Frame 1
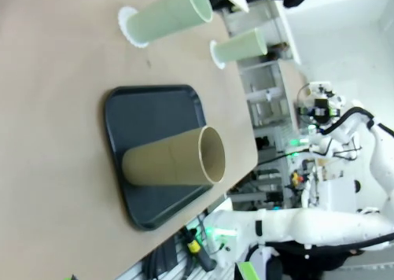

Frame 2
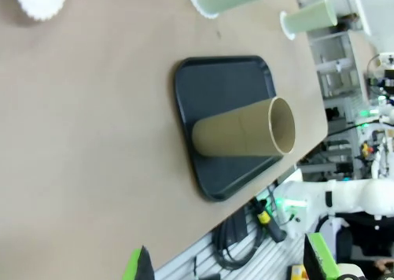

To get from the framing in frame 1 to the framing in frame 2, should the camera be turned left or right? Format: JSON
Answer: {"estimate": "left"}
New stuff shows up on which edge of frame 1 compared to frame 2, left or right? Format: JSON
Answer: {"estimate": "right"}
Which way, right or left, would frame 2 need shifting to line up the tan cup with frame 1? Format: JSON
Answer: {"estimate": "left"}
